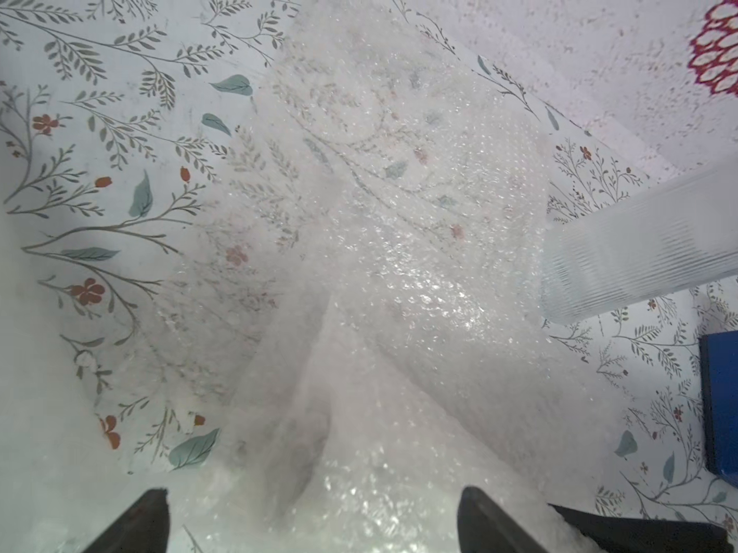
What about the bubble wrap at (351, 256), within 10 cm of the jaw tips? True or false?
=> false
